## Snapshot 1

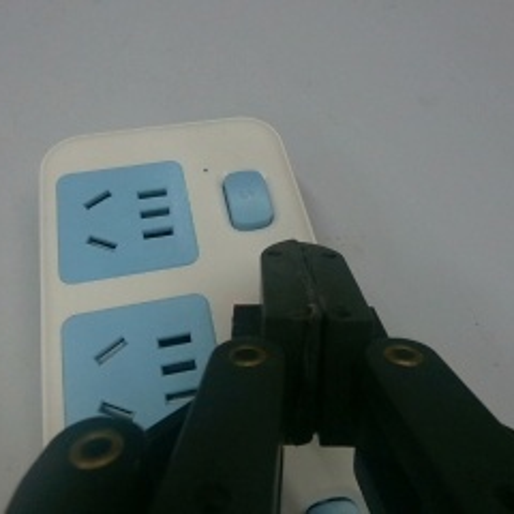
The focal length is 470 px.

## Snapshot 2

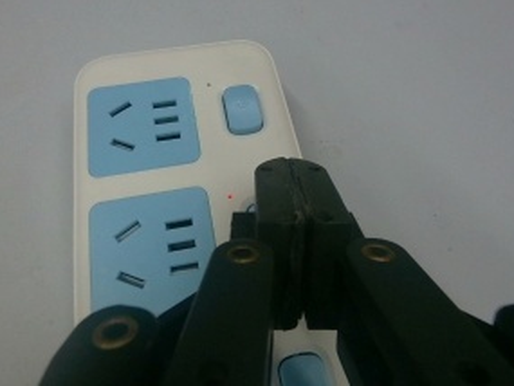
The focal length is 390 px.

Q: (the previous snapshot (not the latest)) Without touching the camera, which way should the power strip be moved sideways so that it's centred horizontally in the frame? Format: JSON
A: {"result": "right"}
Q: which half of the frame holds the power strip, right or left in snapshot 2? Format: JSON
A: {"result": "left"}
